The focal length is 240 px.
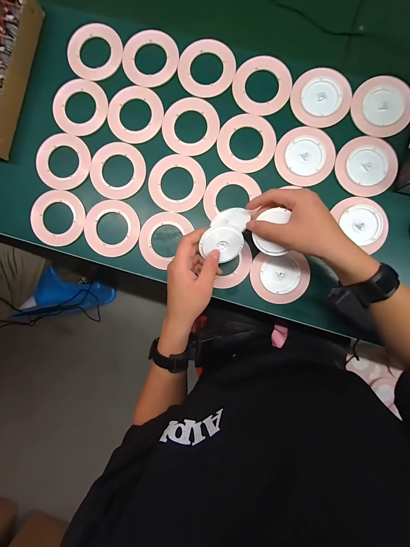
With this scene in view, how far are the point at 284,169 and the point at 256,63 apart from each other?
0.628 feet

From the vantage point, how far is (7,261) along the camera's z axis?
612 mm

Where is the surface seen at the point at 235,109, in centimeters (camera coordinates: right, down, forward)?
(5.5, -29.1, 42.5)

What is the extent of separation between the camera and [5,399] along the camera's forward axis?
1.198 meters

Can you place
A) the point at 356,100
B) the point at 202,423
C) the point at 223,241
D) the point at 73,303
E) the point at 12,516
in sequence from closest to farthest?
the point at 202,423 < the point at 223,241 < the point at 356,100 < the point at 73,303 < the point at 12,516

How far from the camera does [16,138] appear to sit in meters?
0.457

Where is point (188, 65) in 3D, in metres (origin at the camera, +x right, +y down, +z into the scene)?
(-0.030, -0.372, 0.429)

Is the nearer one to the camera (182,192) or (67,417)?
(182,192)

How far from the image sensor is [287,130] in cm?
42.1

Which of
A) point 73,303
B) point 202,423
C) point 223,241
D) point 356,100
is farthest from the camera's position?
point 73,303

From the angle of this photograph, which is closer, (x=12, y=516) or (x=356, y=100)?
(x=356, y=100)

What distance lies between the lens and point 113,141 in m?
0.439

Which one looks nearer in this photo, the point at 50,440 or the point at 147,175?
the point at 147,175

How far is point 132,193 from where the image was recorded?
17.23 inches

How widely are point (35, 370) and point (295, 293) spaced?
1.426m

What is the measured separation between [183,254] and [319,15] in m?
0.525

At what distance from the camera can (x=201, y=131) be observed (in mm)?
430

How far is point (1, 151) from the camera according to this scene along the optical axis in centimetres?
43.6

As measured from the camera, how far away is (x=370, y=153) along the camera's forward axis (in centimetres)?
40.7

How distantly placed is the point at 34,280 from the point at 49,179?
373 millimetres

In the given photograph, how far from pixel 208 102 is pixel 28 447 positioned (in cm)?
166.5

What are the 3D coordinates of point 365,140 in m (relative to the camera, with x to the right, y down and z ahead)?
(0.276, -0.228, 0.410)

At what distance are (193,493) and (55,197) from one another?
488 mm
